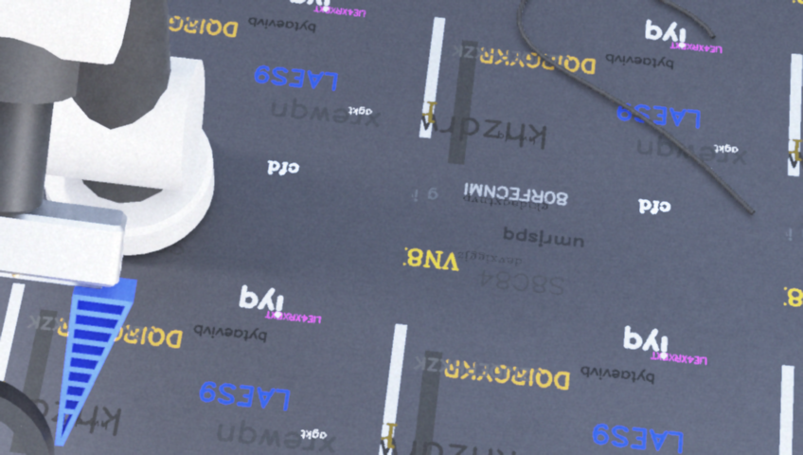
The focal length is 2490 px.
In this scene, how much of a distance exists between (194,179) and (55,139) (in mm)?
133

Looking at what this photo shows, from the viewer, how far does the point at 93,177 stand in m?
1.892

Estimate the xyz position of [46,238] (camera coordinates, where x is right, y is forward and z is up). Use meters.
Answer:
(-0.203, 1.430, -0.006)

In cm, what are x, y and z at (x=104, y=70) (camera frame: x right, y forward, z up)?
(-21.5, 180.3, 11.3)

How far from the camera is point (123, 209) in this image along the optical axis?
1.930m

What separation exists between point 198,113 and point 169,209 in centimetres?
7.8

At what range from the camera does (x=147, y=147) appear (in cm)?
185.7

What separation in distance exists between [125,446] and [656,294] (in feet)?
1.404

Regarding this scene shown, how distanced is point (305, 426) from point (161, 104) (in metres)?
0.263

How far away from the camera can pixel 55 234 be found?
143.0 centimetres

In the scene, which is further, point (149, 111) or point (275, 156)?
point (275, 156)

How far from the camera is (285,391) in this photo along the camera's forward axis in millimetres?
1888

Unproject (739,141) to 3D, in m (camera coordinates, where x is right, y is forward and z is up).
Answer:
(0.274, 2.022, 0.070)

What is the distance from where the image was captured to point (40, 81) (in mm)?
1386

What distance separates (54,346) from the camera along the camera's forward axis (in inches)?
74.96

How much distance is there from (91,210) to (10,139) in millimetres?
74

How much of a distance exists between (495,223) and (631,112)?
0.156 metres

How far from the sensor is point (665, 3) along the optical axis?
82.43 inches

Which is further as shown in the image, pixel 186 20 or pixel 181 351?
pixel 186 20

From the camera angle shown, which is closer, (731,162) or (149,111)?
(149,111)

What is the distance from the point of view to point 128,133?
1855 mm
